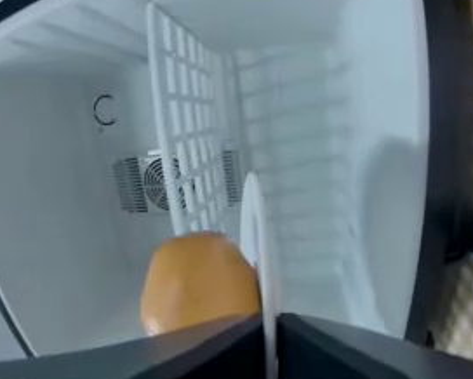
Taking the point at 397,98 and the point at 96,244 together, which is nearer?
the point at 397,98

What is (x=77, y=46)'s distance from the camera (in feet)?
0.74

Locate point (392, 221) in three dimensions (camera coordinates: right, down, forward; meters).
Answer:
(0.118, 0.025, 0.178)

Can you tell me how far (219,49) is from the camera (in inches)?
11.99

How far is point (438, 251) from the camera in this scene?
14.2 centimetres

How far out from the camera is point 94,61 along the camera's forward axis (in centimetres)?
28.7

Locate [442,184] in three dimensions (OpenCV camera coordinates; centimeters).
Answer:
(12.5, -0.2, 13.1)

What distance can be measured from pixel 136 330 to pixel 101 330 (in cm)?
5.4

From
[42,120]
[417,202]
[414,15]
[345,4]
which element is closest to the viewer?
[414,15]

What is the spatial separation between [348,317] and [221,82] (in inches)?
13.83

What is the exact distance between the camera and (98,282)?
1.243 feet

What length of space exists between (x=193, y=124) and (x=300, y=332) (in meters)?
0.21

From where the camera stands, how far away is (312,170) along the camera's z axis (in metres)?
0.35

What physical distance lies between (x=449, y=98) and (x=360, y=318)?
25.1 cm

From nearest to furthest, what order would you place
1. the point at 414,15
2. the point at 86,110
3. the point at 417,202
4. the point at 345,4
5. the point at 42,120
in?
the point at 414,15 → the point at 417,202 → the point at 345,4 → the point at 42,120 → the point at 86,110

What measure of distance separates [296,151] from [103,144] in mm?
294

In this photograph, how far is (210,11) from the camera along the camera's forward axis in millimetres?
194

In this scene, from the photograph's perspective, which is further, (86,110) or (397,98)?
(86,110)

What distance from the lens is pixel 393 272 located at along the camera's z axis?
0.18 m

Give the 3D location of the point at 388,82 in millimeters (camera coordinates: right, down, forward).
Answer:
(105, -76, 156)

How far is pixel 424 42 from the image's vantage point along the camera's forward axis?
0.11 meters

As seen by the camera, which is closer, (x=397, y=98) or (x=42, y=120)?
(x=397, y=98)

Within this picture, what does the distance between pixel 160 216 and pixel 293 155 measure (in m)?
0.22
